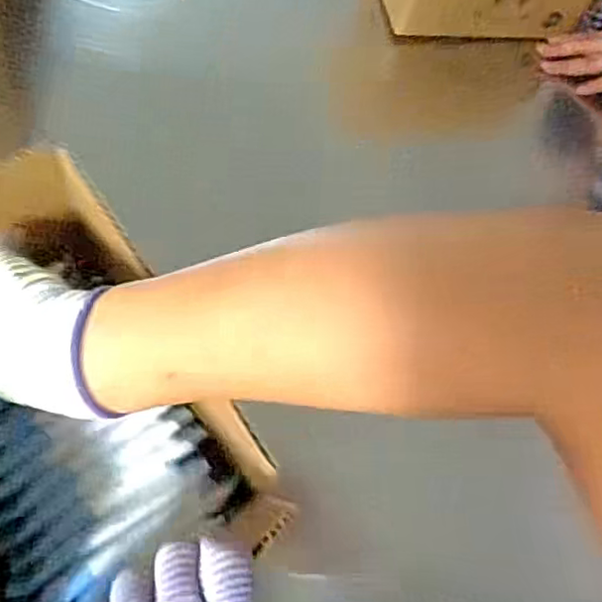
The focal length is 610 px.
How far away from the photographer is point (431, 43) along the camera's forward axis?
795mm

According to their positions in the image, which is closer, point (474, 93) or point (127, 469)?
point (127, 469)

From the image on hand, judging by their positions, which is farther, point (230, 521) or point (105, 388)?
point (230, 521)

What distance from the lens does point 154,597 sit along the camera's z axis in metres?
0.256

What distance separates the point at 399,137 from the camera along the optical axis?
0.860 m

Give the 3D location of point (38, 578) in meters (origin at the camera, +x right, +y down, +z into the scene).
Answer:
(-0.155, 0.161, 0.363)

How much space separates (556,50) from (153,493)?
74.1 cm

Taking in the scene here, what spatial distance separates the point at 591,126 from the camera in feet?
2.719

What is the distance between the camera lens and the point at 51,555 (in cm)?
36.8

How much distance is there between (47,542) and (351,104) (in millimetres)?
709

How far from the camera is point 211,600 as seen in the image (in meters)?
0.250

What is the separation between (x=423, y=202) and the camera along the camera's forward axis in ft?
2.939

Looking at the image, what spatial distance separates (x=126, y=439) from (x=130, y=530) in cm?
5.8

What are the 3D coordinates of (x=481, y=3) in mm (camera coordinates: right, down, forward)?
(220, -366, 740)

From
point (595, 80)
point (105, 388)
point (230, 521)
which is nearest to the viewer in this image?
point (105, 388)

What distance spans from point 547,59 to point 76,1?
2.484ft

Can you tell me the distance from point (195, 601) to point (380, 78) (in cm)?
74.2

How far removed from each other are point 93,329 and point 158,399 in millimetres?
41

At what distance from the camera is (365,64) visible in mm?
853

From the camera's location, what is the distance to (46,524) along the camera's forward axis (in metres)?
0.373

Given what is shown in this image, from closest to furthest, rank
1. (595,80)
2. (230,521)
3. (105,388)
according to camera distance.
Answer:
(105,388) → (230,521) → (595,80)

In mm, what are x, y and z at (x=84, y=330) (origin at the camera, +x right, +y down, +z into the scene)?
(-94, 12, 261)
